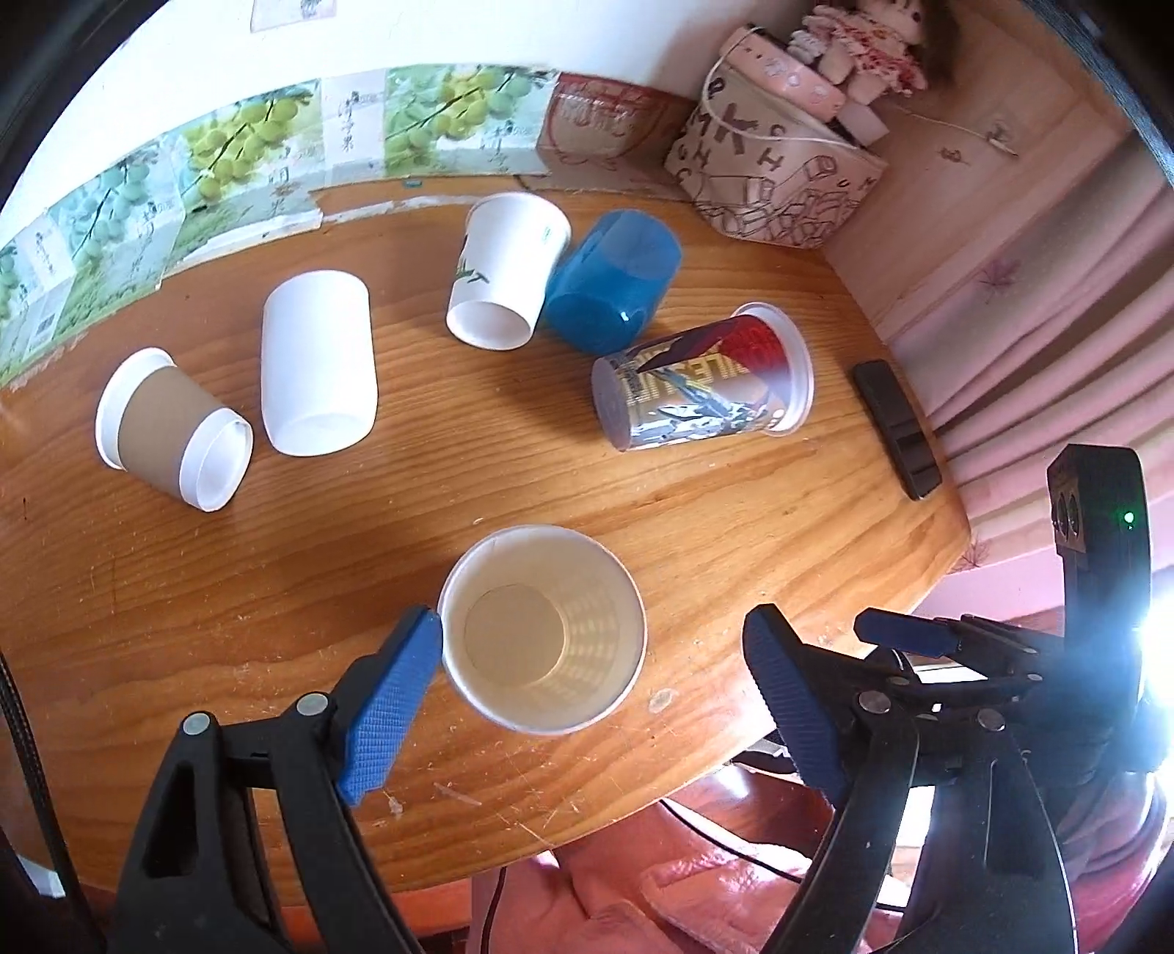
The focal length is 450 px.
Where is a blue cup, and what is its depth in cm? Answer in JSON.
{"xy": [605, 293], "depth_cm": 25.2}
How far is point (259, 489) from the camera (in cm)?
20.1
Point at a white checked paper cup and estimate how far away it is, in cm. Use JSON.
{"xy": [540, 610], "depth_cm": 16.7}
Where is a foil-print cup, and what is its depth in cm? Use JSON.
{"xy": [739, 372], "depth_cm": 23.3}
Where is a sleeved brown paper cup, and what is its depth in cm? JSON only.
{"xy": [202, 468], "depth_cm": 15.5}
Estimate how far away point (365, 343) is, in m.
0.208
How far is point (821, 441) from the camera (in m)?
0.338
